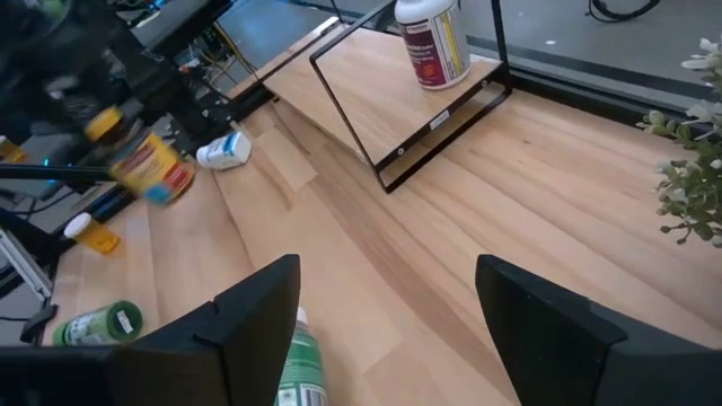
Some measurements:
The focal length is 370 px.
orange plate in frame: Nope.
blue-and-white bottle (x, y): 226,150
